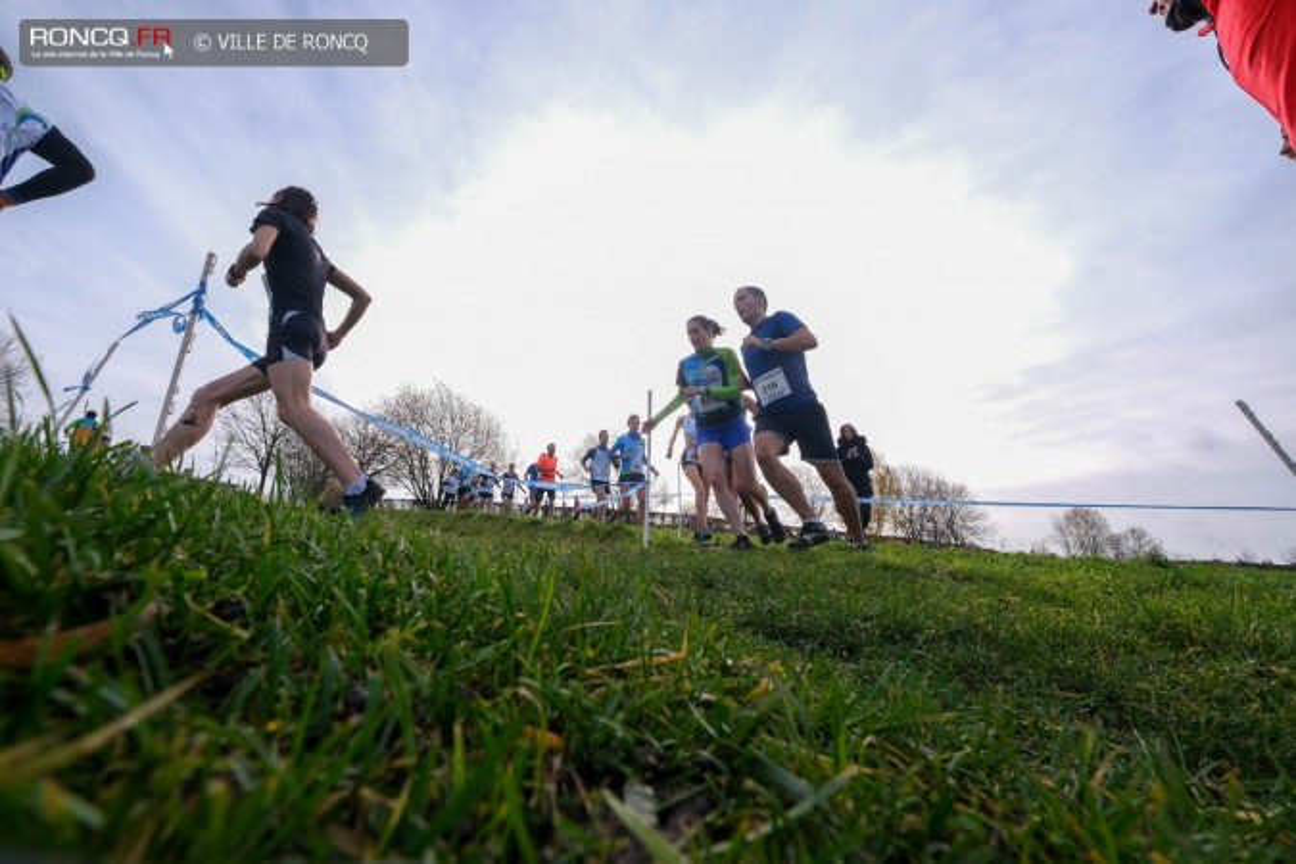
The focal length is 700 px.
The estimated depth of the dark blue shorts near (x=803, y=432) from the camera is 4.71 m.
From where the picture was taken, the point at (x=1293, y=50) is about 2.15 m away.
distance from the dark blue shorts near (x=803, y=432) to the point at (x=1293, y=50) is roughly 2.96 m
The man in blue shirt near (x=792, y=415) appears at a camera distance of 4.75 m.
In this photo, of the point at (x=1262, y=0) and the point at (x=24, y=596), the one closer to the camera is the point at (x=24, y=596).
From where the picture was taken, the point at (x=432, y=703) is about 1.41 m away.
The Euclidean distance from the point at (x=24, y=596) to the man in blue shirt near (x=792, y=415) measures 4.07 m.
